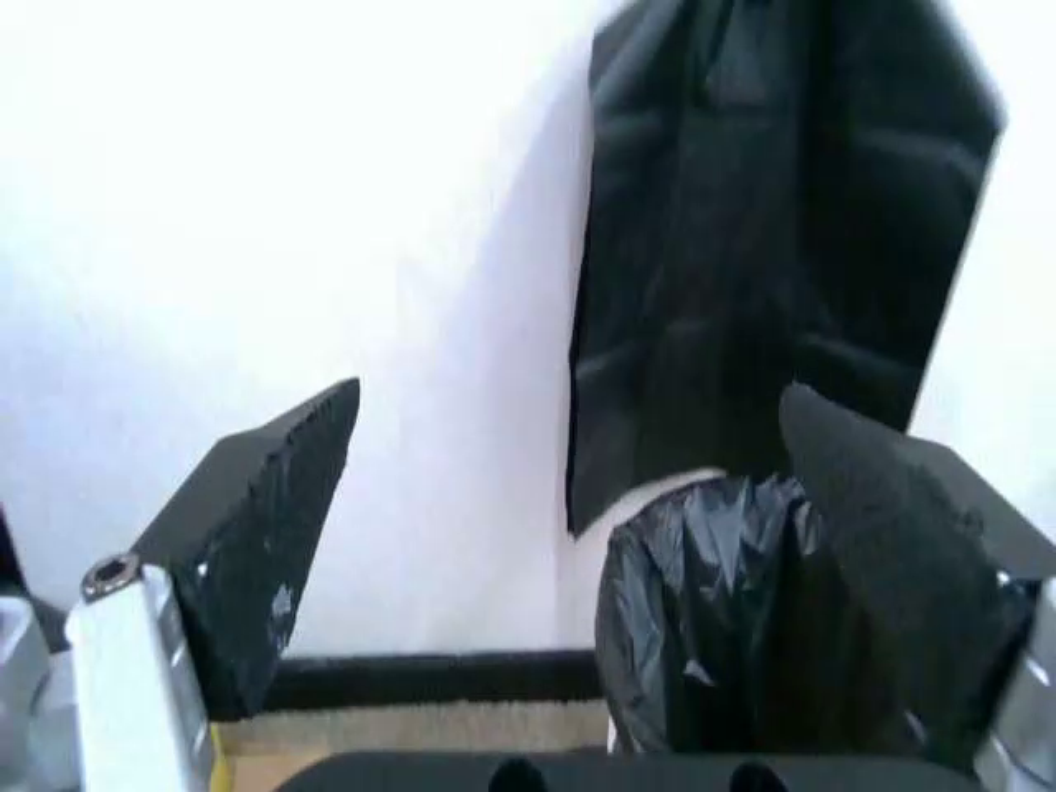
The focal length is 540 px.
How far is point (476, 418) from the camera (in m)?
0.458
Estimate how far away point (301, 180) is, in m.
0.389
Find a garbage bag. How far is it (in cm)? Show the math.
Pixel: (794, 147)
Edge pixels: (582, 261), (952, 273)
Apparent size = sqrt((952 - 582)^2 + (273 - 261)^2) = 370 px
True size ≈ 25.8 cm
Depth = focal length * true size / apparent size = 540 * 25.8 / 370 = 37.7 cm
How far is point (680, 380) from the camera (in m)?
0.436
